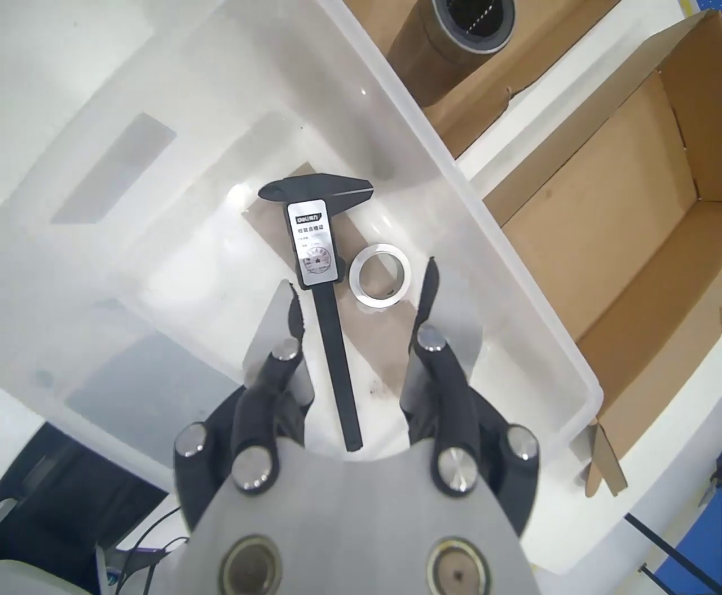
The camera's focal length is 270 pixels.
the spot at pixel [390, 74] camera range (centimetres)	9.9
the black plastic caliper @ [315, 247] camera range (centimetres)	18.2
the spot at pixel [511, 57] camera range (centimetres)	20.2
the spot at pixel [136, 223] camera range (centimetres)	17.1
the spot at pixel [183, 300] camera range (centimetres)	18.8
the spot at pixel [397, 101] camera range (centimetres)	10.3
